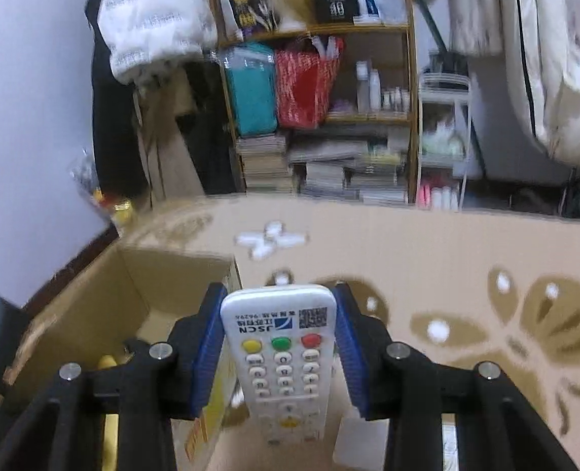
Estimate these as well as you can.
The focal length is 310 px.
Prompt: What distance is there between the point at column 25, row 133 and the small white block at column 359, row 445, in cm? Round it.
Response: My estimate is 129 centimeters.

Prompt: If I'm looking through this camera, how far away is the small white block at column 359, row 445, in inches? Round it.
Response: The depth is 8 inches.

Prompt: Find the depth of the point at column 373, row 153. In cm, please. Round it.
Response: The point at column 373, row 153 sits about 113 centimeters away.

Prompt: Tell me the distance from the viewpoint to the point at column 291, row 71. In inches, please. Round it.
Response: Looks like 36 inches.

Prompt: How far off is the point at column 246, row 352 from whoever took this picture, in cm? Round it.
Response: About 12 centimeters from the camera.

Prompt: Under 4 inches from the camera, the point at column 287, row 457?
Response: No.

